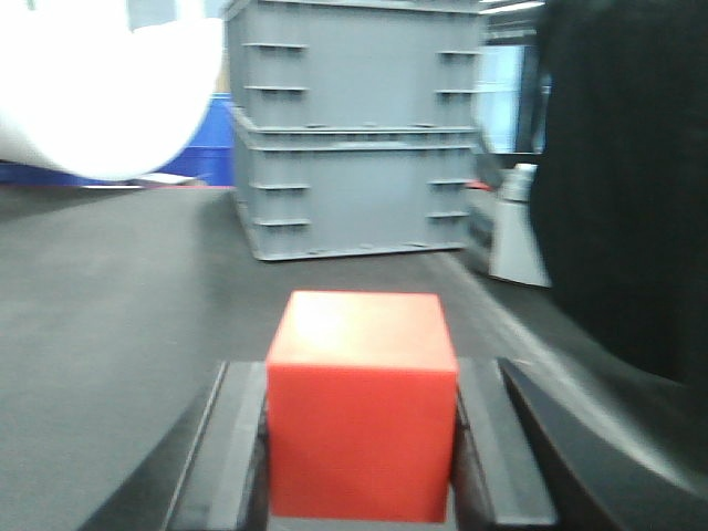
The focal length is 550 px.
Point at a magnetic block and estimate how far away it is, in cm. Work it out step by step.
Location: (362, 364)
Endpoints: (268, 405), (455, 408)
Size in pixels = √((455 − 268)² + (408 − 405)²) = 187 px
Real size ≈ 3.2 cm
Depth = focal length × real size ÷ size in pixels = 550 × 3.2 ÷ 187 = 9.4 cm
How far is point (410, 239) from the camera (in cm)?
100.6
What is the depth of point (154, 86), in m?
1.385
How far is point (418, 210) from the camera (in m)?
0.994
